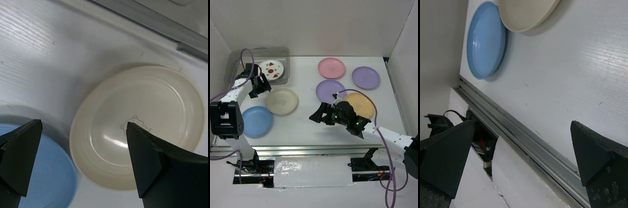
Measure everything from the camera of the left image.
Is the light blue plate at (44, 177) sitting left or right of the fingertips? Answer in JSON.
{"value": "left"}
